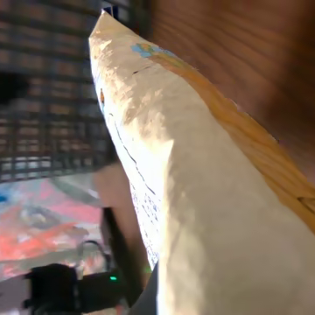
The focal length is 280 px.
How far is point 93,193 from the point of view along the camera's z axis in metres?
1.110

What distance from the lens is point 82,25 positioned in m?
0.442

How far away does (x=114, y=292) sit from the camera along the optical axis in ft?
1.661

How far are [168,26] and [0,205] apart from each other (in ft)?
2.885

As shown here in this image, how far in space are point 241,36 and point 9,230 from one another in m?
1.076

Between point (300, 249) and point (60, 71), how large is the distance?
1.550 feet

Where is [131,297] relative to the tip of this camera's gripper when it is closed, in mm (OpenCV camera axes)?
(-56, 212, 415)

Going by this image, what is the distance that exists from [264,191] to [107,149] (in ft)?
1.728

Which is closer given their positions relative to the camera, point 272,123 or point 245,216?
point 245,216

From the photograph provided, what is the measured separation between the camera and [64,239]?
3.845ft

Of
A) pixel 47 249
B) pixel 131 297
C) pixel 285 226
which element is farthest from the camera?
pixel 47 249

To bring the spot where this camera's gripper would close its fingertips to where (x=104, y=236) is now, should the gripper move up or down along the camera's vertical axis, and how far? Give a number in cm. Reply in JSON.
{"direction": "down", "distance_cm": 14.1}

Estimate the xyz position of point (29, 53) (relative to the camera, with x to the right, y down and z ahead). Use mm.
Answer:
(-184, -151, 437)

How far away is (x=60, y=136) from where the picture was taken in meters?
0.530

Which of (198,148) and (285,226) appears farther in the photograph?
(198,148)

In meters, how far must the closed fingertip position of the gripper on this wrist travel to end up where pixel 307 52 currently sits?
0.180

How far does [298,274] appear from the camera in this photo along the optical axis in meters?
0.053

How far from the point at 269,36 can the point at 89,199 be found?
98.6 centimetres

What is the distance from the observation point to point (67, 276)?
0.504 metres

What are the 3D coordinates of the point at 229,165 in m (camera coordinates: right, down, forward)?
(0.020, 0.002, 0.076)

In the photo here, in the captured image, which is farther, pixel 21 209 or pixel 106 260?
pixel 21 209

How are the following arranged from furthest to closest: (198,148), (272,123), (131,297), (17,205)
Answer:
(17,205)
(131,297)
(272,123)
(198,148)

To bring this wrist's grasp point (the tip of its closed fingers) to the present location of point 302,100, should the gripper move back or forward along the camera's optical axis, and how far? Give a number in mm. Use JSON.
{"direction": "forward", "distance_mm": 104}

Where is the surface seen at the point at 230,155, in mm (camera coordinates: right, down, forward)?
(21, -1, 78)

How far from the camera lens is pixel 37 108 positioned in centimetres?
48.7

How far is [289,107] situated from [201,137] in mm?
155

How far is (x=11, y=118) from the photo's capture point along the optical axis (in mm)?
482
